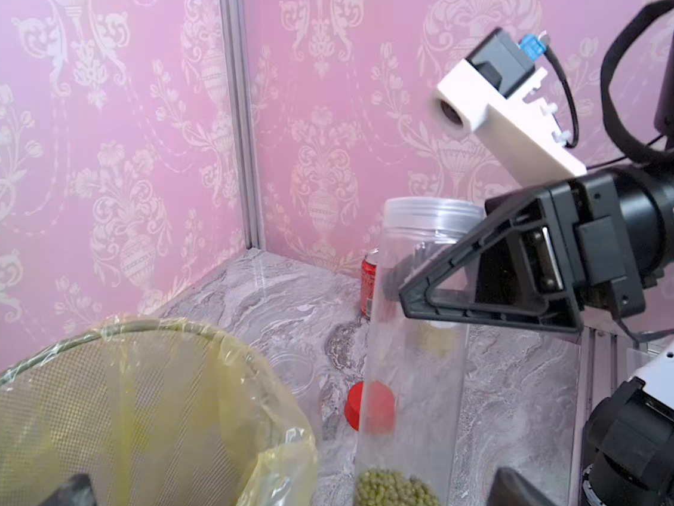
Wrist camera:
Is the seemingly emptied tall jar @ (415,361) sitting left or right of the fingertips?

right

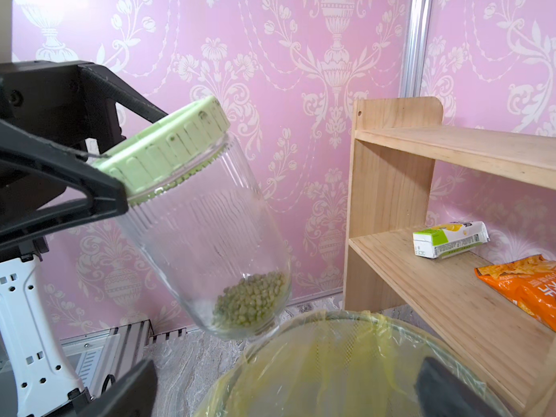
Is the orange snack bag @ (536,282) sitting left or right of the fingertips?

right

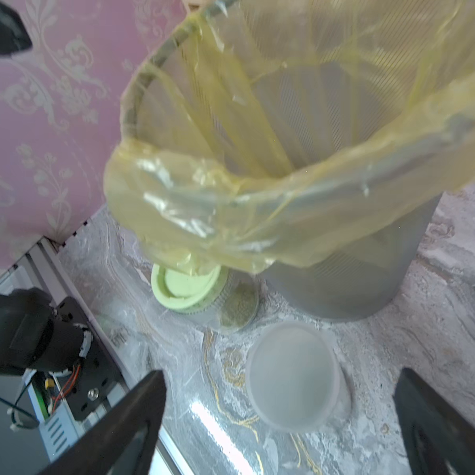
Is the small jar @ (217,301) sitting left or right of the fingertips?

left

